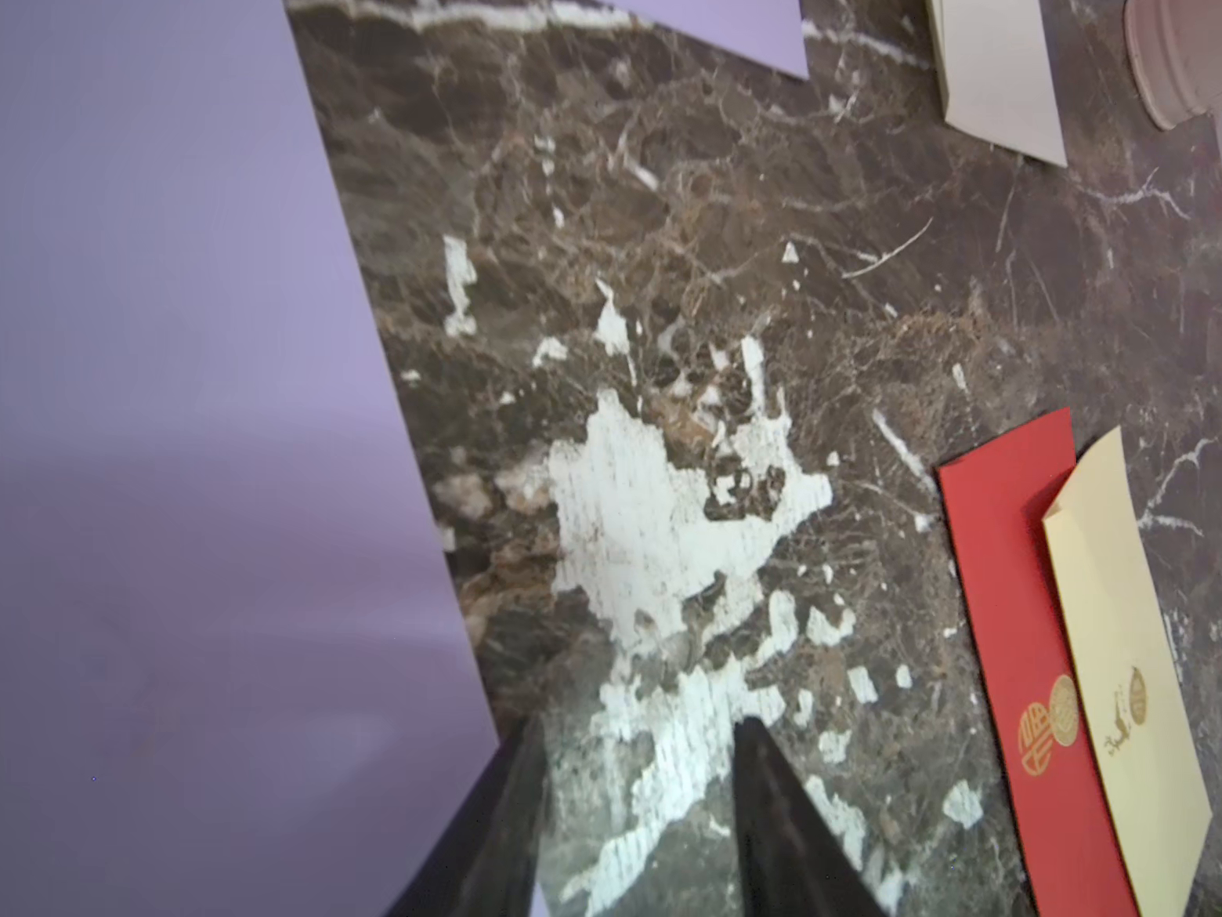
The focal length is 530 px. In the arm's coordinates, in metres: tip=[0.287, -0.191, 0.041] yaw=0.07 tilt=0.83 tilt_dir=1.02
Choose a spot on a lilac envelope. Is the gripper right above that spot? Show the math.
Lilac envelope: pixel (148, 386)
Where the gripper would land: (577, 709)
Error right in the image ≈ -0.078 m
Error up in the image ≈ 0.058 m
Image right, in the arm's axes = (cos(yaw), sin(yaw)) = (cos(0.07), sin(0.07)) = (0.998, 0.070)
Image up, in the arm's axes = (-sin(yaw), cos(yaw)) = (-0.070, 0.998)
Move = error right × image right + error up × image up = -0.078 × (0.998, 0.070) + 0.058 × (-0.070, 0.998) = (-0.082, 0.052) m
Goal = tip + move = (0.287, -0.191) + (-0.082, 0.052) = (0.205, -0.139) m
Distance to move = √((-0.082)² + 0.052²) = 0.097 m
Lined up (within 0.02 m)? 0.097 ≥ 0.02, so no
